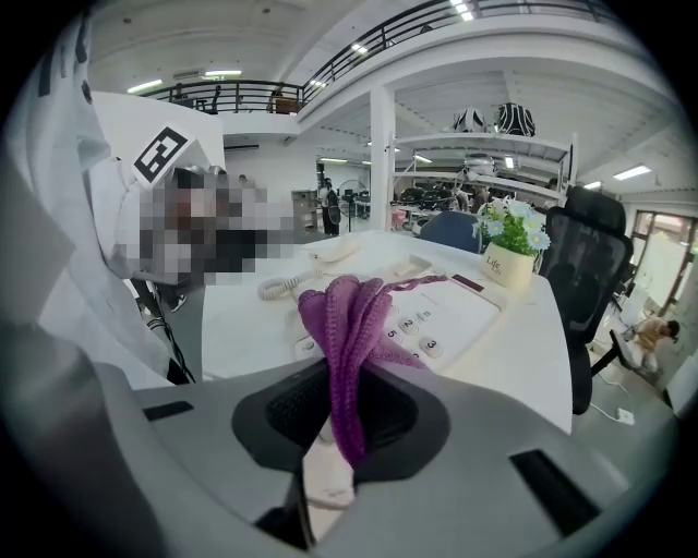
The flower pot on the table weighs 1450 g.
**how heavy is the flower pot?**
The flower pot weighs 1450 g.

**By what amount is point (284,162) deeper than the purple knitted cloth at (352,317)? [metres]**
roughly 3.97 m

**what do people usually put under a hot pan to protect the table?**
a trivet

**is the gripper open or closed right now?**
It looks closed, pinching the fabric between its jaws.

**So how far is point (443,197) from the purple knitted cloth at (352,317)? [metres]**
roughly 2.03 m

**What distance separates point (361,145) from the camera? [metres]**
roughly 4.25 m

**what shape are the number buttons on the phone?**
They're oval, close to round.

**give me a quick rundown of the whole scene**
A gripper is holding some fabric over a white table with a corded phone and a potted plant on it. Around it is a big white workshop or office space with chairs, shelving and an upper level with a railing. A few people are in the background, and part of the left side is pixelated.

